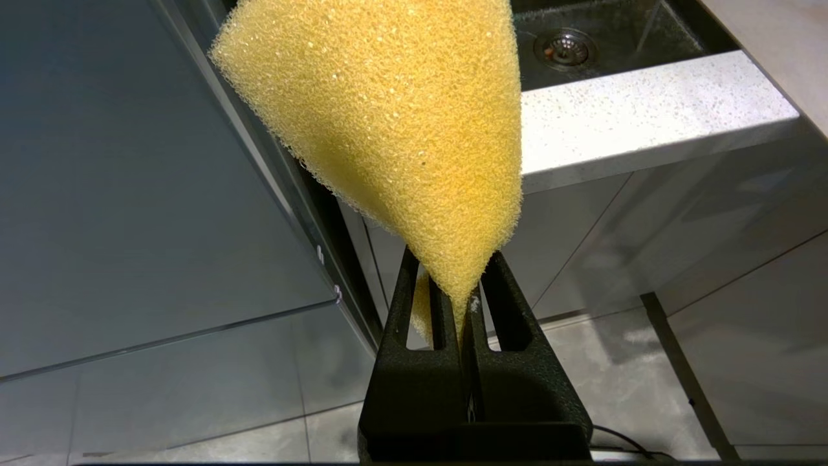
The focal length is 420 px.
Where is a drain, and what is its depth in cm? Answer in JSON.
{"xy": [565, 46], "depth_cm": 78.8}
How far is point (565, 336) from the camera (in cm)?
115.4
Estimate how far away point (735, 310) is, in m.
0.822
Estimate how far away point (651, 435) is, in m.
1.034
